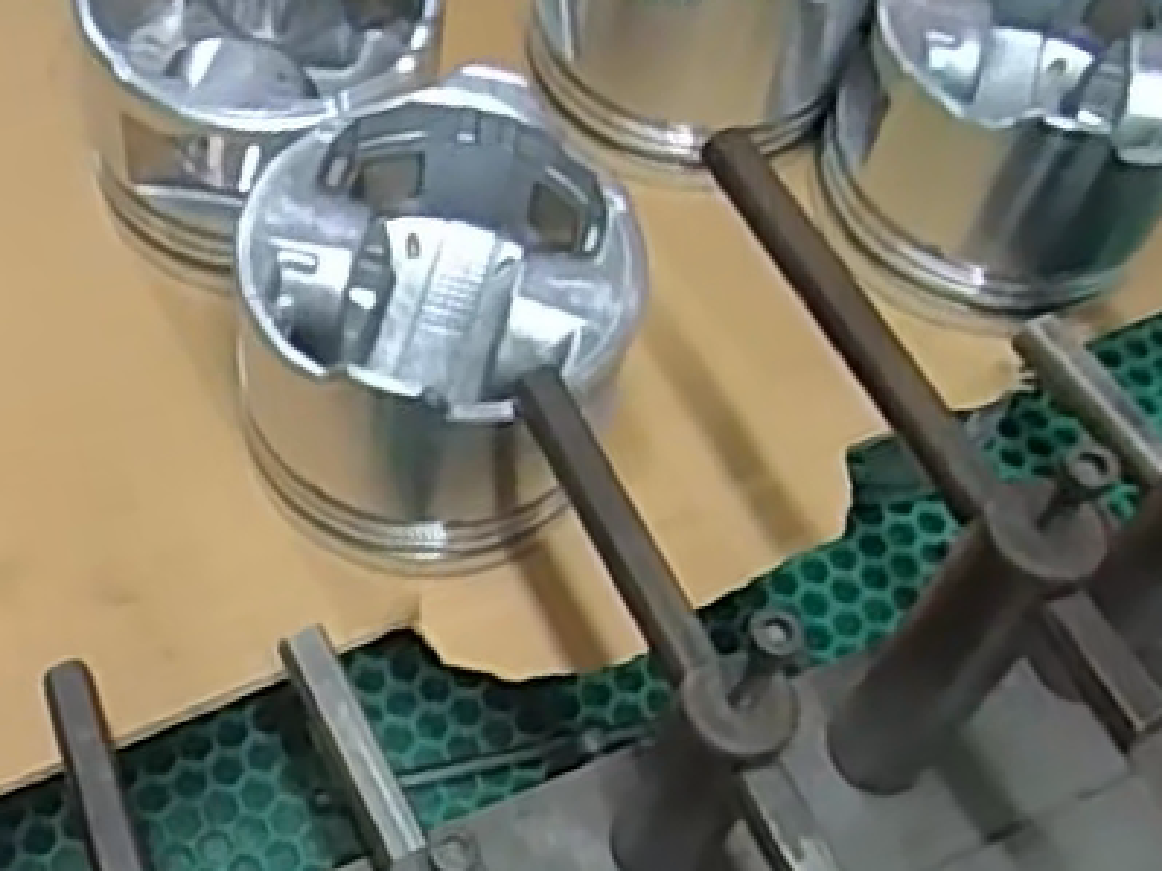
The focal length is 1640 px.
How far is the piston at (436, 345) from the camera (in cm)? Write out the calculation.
Endpoints: (455, 71), (455, 567)
Real size ~ 13.1 cm
Size in pixels = 567 - 71 = 496 px
Distance from the camera = focal length * real size / size in pixels = 1640 * 13.1 / 496 = 43.3 cm
